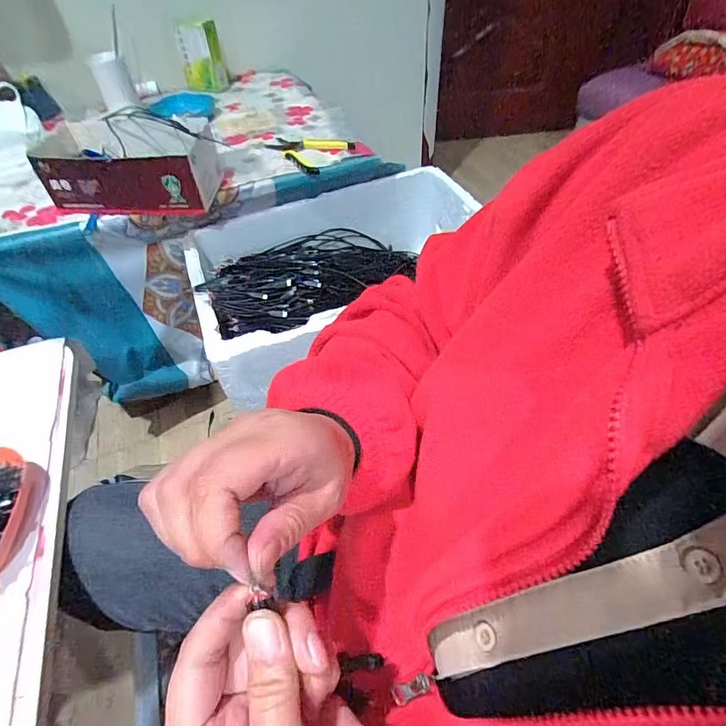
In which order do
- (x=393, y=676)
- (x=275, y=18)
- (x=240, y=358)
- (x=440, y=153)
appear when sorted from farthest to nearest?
(x=440, y=153) > (x=275, y=18) > (x=240, y=358) > (x=393, y=676)

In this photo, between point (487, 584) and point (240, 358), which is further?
point (240, 358)

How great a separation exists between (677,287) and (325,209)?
2.441 feet

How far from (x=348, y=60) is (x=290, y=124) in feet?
1.375

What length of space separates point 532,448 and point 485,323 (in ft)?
0.265

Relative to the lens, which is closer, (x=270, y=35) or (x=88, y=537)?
(x=88, y=537)

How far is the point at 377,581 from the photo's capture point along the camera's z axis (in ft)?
1.001

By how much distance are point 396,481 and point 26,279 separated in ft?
2.381

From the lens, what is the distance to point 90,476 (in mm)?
959

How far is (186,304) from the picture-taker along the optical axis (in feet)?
2.875

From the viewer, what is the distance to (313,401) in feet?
0.918

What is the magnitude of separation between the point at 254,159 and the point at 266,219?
0.102 meters

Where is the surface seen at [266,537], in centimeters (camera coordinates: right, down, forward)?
(-4.1, 7.4, 18.4)

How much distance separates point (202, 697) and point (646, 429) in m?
0.200

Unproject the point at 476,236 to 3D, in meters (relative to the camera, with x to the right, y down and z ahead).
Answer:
(0.079, -0.088, 0.305)

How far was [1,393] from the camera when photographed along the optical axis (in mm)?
476

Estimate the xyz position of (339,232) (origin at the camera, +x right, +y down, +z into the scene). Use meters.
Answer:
(-0.048, -0.261, 0.864)

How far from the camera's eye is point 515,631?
0.647 ft

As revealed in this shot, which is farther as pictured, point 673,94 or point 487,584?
point 673,94

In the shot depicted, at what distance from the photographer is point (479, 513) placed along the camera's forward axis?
0.676 ft

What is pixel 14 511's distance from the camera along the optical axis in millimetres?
359

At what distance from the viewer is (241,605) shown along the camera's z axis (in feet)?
0.598

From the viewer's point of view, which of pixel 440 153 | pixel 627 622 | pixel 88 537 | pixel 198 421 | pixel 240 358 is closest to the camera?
pixel 627 622
